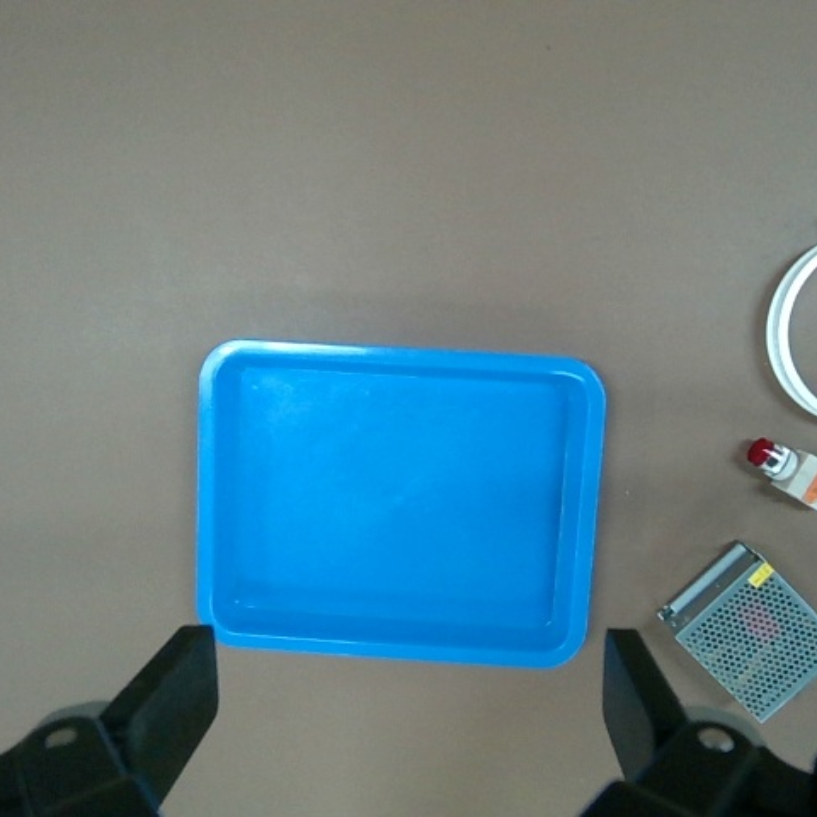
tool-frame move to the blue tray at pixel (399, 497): 4 centimetres left, 5 centimetres down, 41 centimetres forward
